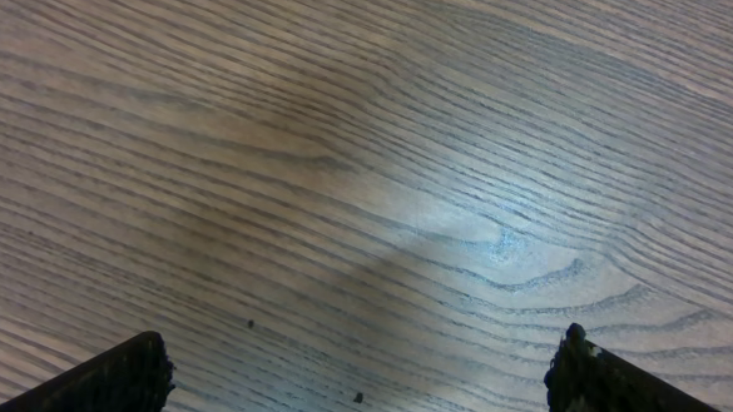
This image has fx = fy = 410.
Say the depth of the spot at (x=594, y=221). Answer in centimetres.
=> 18.2 cm
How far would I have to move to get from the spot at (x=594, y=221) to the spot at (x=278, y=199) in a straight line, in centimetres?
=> 14.2 cm
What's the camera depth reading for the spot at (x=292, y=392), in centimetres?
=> 18.1 cm
